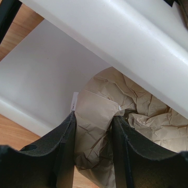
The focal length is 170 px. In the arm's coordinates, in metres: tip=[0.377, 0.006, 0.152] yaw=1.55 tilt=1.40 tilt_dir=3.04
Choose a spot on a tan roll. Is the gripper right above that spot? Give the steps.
Tan roll: pixel (146, 118)
Spot straight below the gripper: (95, 117)
Error right in the picture ≈ 0.026 m
Error up in the picture ≈ -0.008 m
Picture right, in the arm's axes = (cos(yaw), sin(yaw)) = (cos(1.55), sin(1.55)) = (0.021, 1.000)
Picture up, in the arm's axes = (-sin(yaw), cos(yaw)) = (-1.000, 0.021)
Move = error right × picture right + error up × picture up = 0.026 × (0.021, 1.000) + (-0.008) × (-1.000, 0.021) = (0.009, 0.026) m
New position = tip + move = (0.377, 0.006) + (0.009, 0.026) = (0.386, 0.032) m
Length of the move = √(0.009² + 0.026²) = 0.028 m
Lined up (within 0.02 m)? 0.028 ≥ 0.02, so no
